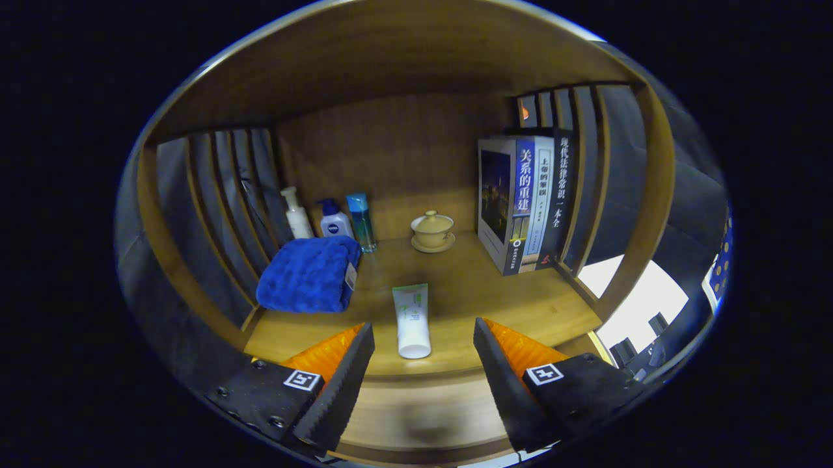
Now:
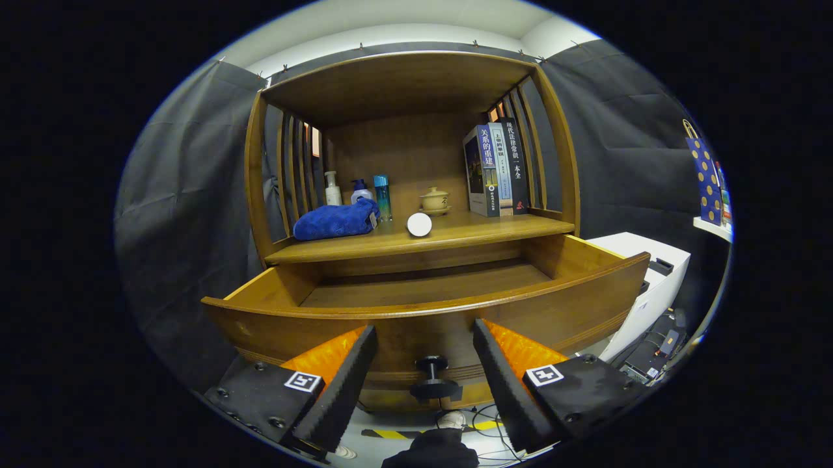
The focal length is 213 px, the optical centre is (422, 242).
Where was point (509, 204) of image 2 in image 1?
[533, 259]
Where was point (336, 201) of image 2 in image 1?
[303, 231]
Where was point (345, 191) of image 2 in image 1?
[313, 211]
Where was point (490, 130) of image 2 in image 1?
[535, 152]
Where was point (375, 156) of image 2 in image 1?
[348, 160]
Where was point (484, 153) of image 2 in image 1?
[519, 191]
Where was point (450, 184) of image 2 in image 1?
[452, 199]
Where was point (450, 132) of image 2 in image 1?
[458, 124]
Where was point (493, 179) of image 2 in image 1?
[522, 230]
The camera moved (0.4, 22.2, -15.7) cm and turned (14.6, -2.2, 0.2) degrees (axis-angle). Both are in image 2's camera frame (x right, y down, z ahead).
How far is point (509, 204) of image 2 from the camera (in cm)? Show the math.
Same point in image 1: (533, 259)
Lens distortion: too large to triangulate
Depth by eye ≈ 46.7 cm
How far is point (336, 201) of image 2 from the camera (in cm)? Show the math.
Same point in image 1: (303, 231)
Lens distortion: too large to triangulate
Depth by eye ≈ 60.1 cm
